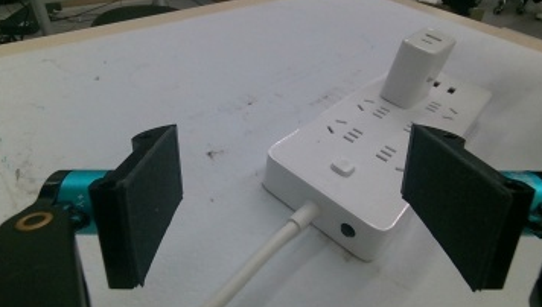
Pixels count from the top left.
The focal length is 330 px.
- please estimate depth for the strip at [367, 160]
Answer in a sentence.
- Looking through the camera, the strip at [367, 160] is about 21 cm away.
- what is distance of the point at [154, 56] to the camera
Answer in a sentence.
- The point at [154, 56] has a depth from the camera of 35 cm.
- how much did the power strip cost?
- i can't tell the price of the power strip from a photo.
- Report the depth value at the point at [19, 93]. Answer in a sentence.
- Seen from the camera, the point at [19, 93] lies at a depth of 28 cm.
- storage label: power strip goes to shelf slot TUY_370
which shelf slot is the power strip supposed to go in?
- it's supposed to go in shelf slot TUY_370.
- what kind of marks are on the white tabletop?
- dark smudges and scuffs
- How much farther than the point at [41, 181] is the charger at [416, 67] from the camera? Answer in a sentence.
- The difference in camera distance, the charger at [416, 67] minus the point at [41, 181], is 3 cm.
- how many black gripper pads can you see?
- two
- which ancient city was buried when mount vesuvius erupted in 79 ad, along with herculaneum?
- pompeii
